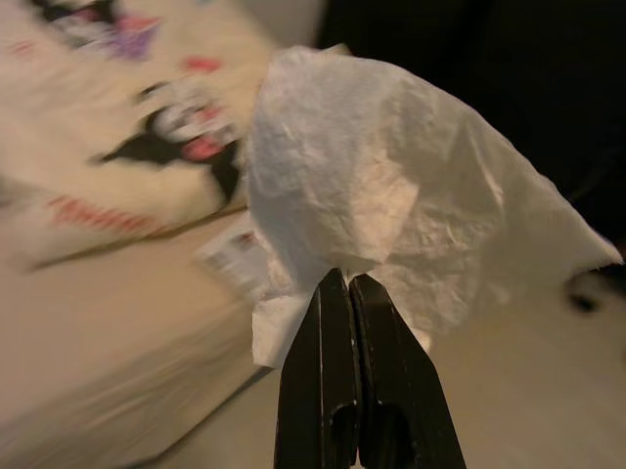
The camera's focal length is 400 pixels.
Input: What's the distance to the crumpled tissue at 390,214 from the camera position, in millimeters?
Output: 110 mm
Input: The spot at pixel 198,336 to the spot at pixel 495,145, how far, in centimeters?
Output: 48.1 cm
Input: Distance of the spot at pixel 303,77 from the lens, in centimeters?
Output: 11.5 cm
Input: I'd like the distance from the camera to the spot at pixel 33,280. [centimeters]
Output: 46.5 cm
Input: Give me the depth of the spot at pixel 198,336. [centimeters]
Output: 51.3 cm
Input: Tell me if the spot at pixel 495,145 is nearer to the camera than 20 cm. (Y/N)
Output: Y
